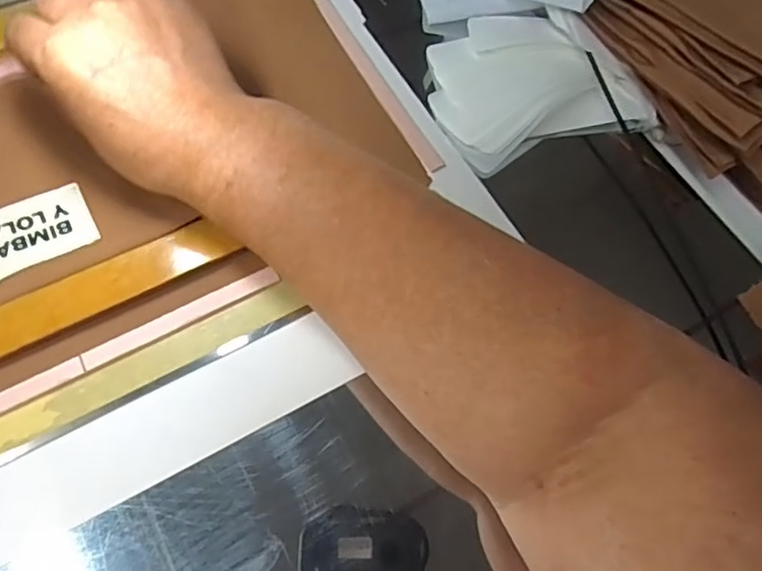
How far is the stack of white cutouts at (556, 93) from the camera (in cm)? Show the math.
Endpoints: (432, 114), (617, 60)
Physical span ~ 11.6 cm
Span in pixels = sqrt((617 - 432)**2 + (114 - 60)**2) = 193 px
Focal length ~ 580 px
Depth = focal length * physical span / span in pixels = 580 * 11.6 / 193 = 34.9 cm
